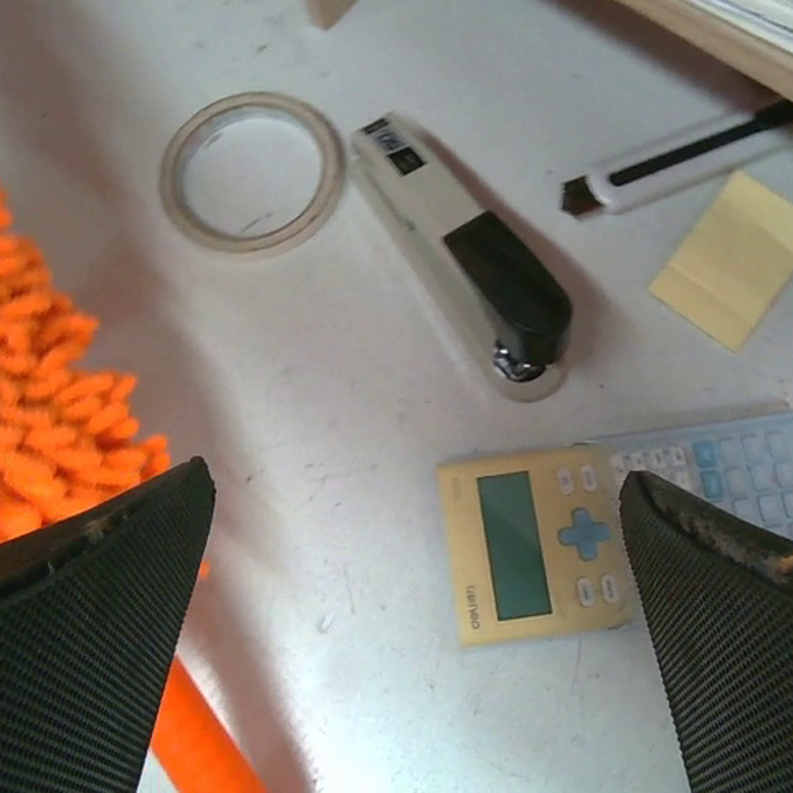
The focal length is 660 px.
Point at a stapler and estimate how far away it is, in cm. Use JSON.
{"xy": [499, 298], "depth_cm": 26.0}
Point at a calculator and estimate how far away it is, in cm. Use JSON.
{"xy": [749, 466], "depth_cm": 27.9}
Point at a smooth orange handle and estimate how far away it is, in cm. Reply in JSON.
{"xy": [202, 760], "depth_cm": 23.2}
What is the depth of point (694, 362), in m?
0.308
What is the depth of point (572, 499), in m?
0.279
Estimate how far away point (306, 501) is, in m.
0.298
